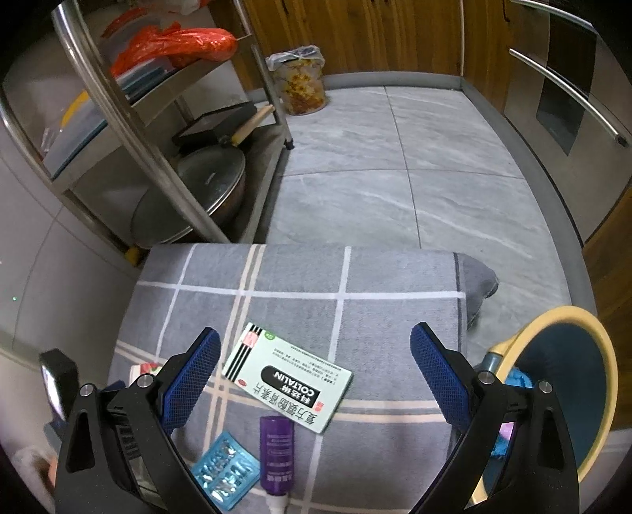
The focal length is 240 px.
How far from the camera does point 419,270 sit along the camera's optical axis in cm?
26.5

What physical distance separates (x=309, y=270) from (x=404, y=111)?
3.125 feet

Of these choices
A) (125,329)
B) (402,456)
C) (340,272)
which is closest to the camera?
(402,456)

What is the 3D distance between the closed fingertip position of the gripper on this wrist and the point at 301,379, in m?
0.120

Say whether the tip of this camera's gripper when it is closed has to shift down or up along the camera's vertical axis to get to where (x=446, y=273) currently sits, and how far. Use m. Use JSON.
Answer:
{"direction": "up", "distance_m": 0.022}

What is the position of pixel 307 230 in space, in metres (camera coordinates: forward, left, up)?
(0.634, 0.025, 0.081)

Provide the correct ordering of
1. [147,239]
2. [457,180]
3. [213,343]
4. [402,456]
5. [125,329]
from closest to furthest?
[213,343] < [402,456] < [125,329] < [147,239] < [457,180]

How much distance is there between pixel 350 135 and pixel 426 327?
0.881 metres

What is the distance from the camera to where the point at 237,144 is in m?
0.568

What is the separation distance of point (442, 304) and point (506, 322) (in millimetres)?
335

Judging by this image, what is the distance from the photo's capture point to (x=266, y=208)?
70.9cm

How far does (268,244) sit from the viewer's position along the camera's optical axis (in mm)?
333

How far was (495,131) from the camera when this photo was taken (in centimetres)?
70.6

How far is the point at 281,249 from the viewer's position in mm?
324

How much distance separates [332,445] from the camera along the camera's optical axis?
0.193m

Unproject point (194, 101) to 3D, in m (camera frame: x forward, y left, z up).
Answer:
(0.740, 0.500, 0.654)

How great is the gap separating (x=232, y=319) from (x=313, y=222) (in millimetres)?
406

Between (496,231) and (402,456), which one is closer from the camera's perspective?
(402,456)

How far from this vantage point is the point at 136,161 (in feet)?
0.787

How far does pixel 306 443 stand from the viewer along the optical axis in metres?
0.198

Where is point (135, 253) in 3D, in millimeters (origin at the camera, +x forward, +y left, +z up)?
(423, 394, 18)

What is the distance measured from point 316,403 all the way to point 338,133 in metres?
0.904

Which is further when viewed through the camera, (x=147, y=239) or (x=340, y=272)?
(x=147, y=239)

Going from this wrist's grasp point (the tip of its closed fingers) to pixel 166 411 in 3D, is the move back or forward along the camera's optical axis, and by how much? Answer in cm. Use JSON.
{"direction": "back", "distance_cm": 7.2}

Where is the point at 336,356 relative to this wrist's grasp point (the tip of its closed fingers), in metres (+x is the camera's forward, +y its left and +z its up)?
(0.112, -0.020, -0.064)

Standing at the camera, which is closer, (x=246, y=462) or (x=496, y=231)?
(x=246, y=462)

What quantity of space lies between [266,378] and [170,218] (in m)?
0.384
